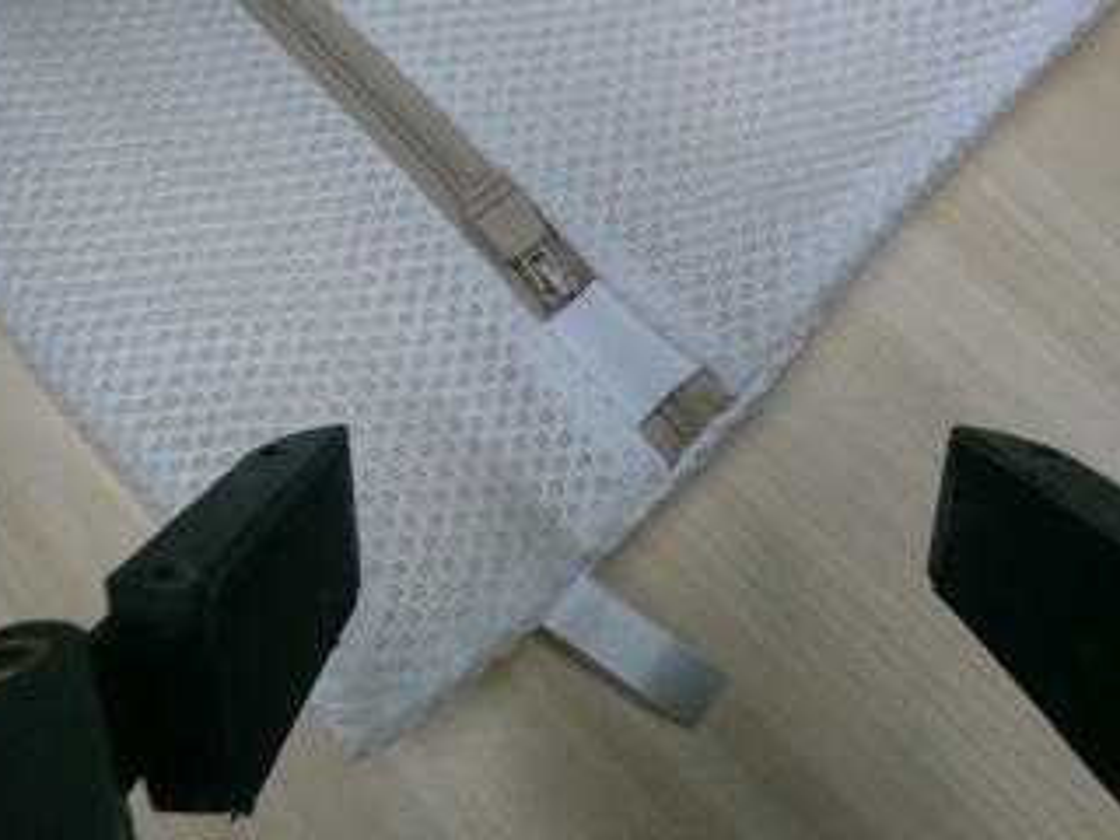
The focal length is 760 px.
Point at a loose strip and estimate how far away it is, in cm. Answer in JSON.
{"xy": [635, 649], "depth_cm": 12.9}
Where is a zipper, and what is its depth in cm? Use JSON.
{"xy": [400, 120], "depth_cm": 14.9}
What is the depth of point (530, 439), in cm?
13.3
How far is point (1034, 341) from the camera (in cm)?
13.6
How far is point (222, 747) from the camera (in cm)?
6.3
